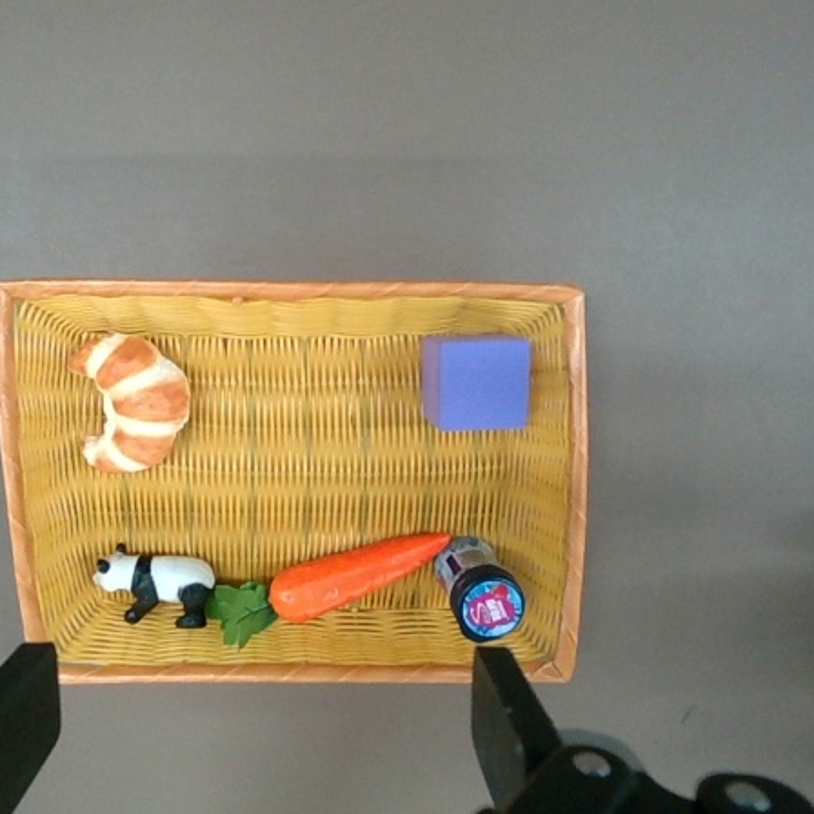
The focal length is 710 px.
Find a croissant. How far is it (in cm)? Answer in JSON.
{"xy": [144, 387], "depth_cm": 48.2}
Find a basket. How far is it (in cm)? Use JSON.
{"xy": [309, 455], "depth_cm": 54.2}
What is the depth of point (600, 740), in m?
0.59
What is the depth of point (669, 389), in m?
0.55
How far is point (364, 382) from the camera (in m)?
0.54
